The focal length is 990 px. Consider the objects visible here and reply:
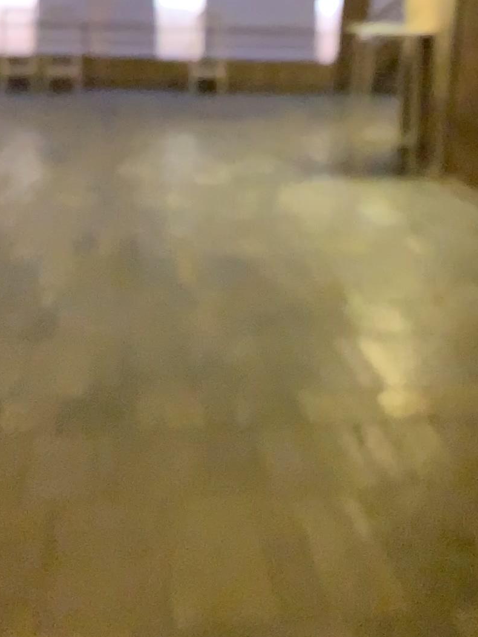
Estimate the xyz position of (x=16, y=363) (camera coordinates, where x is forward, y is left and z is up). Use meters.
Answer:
(3.78, 0.84, -0.17)

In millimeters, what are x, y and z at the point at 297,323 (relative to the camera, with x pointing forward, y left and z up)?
(4346, -259, -21)

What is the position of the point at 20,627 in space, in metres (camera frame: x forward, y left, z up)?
(2.22, 0.48, -0.68)

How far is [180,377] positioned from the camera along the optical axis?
3690 mm

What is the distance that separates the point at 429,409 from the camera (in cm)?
344

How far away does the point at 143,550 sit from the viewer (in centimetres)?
253

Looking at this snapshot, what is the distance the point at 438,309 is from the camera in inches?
181

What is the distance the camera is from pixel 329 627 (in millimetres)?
2251

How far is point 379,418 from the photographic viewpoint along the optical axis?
3362mm

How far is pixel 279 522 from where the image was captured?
268 centimetres

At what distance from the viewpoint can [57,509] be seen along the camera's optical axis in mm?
2727

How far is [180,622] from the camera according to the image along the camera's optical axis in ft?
7.39
